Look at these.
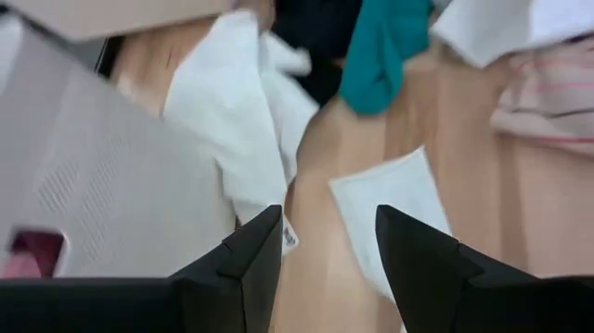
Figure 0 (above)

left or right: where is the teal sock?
right

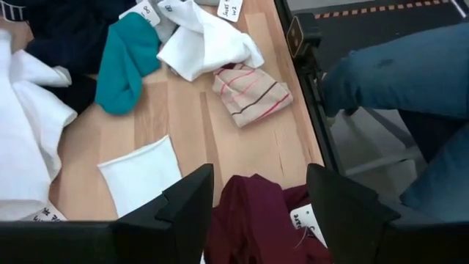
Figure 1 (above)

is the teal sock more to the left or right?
left

